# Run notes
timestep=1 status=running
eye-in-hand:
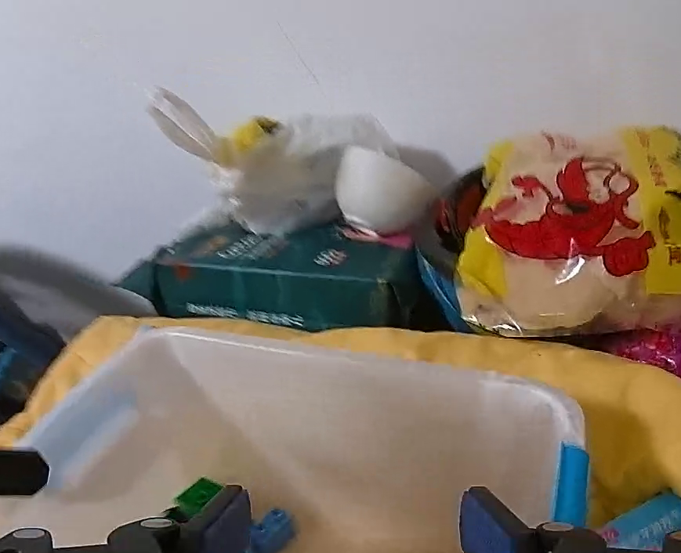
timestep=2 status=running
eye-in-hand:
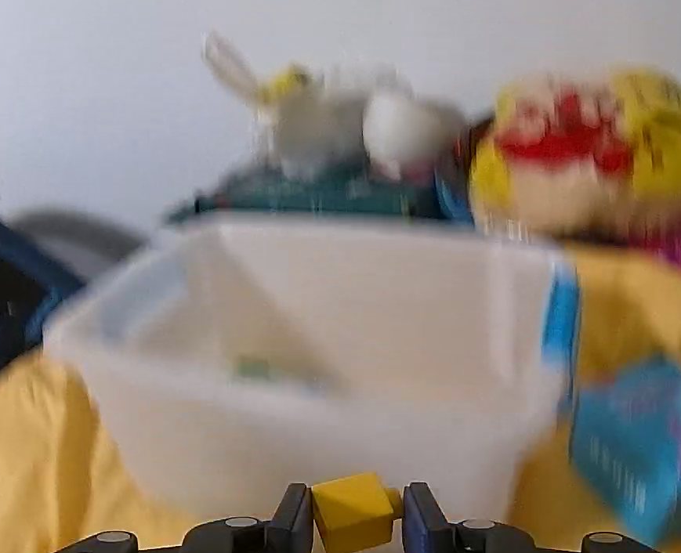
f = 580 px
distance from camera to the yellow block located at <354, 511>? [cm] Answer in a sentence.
From the viewpoint of this photo, the yellow block located at <354, 511> is 12.4 centimetres away.
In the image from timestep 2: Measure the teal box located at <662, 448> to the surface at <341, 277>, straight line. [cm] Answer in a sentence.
From the teal box located at <662, 448> to the surface at <341, 277> it is 23.6 centimetres.
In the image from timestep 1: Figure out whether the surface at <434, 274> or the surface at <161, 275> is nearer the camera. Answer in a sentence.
Of the two, the surface at <161, 275> and the surface at <434, 274>, the one nearest the camera is the surface at <434, 274>.
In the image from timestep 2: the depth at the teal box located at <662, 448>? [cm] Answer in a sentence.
The teal box located at <662, 448> is at a depth of 28.2 centimetres.
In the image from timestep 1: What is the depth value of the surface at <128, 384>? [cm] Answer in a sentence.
Measured from the camera, the surface at <128, 384> is 34.0 centimetres away.
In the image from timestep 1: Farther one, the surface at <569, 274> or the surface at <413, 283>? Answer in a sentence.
Given the surface at <569, 274> and the surface at <413, 283>, the farther one from the lens is the surface at <413, 283>.
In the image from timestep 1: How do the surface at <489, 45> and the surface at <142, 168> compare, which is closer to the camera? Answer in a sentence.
The surface at <489, 45> and the surface at <142, 168> differ in depth, and the closer of them is the surface at <489, 45>.
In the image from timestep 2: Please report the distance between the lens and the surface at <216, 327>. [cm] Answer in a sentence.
The depth of the surface at <216, 327> is 44.1 centimetres.
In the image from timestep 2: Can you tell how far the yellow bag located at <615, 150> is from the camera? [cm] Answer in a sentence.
The yellow bag located at <615, 150> appears at a camera distance of 40.9 centimetres.
